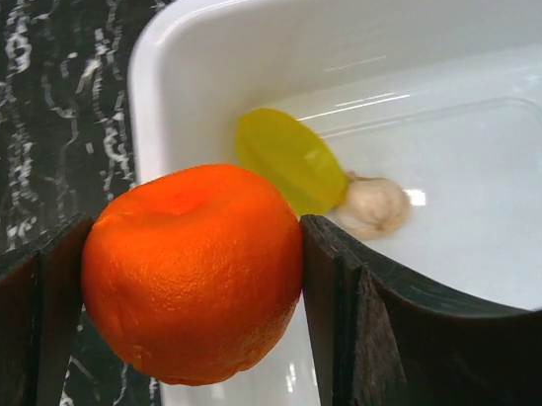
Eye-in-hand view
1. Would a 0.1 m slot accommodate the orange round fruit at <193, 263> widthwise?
yes
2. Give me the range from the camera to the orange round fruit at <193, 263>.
The depth of the orange round fruit at <193, 263> is 0.109 m.
